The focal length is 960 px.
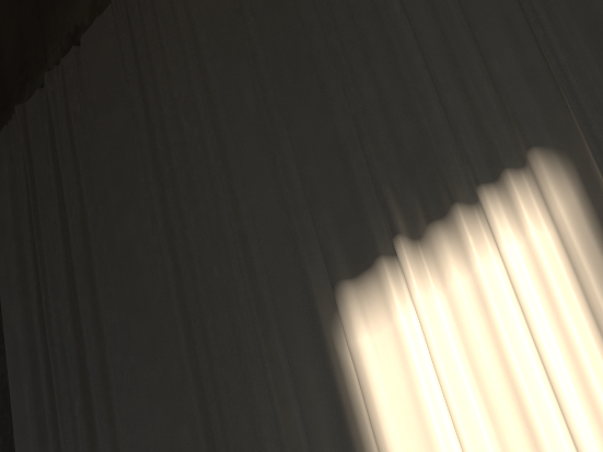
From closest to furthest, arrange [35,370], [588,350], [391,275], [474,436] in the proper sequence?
1. [588,350]
2. [474,436]
3. [391,275]
4. [35,370]

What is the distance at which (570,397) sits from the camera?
506 centimetres

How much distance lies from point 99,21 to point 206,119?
2289mm

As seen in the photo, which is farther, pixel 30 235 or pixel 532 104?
pixel 30 235

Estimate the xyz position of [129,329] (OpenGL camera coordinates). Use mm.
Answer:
(-1452, -881, -8090)

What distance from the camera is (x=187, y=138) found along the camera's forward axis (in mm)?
8218

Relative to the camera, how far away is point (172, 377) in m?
7.52

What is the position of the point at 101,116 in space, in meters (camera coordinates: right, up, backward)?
(-1.89, 1.02, -9.24)

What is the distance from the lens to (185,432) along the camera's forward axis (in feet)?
23.7

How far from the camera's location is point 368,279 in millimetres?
6338

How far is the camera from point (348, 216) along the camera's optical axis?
6.61 metres

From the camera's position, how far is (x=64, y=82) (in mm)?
9890

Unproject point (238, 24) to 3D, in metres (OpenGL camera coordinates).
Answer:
(-0.52, 1.62, -8.06)

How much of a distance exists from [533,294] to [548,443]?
0.85 meters

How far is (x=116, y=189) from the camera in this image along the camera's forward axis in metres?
8.75

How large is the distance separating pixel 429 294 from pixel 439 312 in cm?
13

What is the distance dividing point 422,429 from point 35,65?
6971 mm

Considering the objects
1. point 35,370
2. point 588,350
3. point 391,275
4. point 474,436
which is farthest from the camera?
point 35,370

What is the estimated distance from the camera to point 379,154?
6.51m

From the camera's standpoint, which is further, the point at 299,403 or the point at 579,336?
the point at 299,403

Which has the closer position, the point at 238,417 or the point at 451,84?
the point at 451,84

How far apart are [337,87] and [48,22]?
16.4 feet

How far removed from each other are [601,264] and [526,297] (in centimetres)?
46
